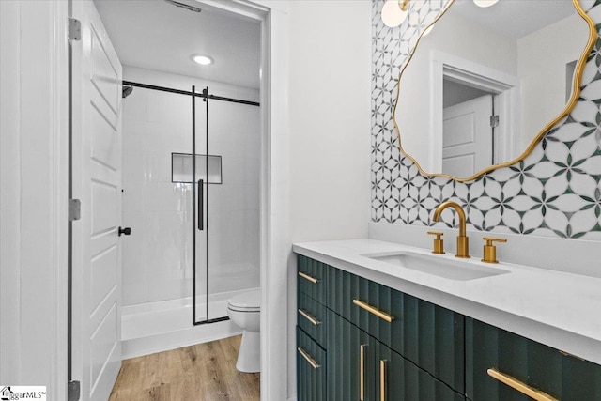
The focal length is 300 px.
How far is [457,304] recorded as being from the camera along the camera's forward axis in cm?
68

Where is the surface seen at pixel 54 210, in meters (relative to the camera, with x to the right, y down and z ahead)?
(-0.91, 0.04, 1.11)

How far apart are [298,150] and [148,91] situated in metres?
1.96

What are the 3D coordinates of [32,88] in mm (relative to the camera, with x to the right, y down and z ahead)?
(-961, -400, 1074)

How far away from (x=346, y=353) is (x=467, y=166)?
898mm

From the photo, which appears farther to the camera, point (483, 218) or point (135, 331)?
point (135, 331)

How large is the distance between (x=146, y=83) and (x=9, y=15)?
1.79m

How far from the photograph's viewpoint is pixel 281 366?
1505 mm

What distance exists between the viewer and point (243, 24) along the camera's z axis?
208cm

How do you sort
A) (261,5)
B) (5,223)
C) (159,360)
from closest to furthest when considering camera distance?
(5,223) < (261,5) < (159,360)

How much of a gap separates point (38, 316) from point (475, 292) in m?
1.43

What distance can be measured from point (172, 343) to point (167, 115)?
6.51 ft

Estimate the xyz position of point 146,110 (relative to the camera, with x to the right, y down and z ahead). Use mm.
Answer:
(-1408, -827, 2750)

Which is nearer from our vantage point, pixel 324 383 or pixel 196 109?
pixel 324 383

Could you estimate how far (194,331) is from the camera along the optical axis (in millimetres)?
2361

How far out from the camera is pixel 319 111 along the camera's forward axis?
1632mm

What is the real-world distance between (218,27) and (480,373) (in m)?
2.35

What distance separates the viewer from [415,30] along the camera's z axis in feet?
4.98

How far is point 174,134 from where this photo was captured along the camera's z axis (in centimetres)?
287

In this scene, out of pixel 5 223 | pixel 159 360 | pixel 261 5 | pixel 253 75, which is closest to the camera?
pixel 5 223

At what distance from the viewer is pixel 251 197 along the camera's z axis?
321 centimetres

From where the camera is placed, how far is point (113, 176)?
1769 millimetres

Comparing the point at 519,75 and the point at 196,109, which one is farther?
the point at 196,109
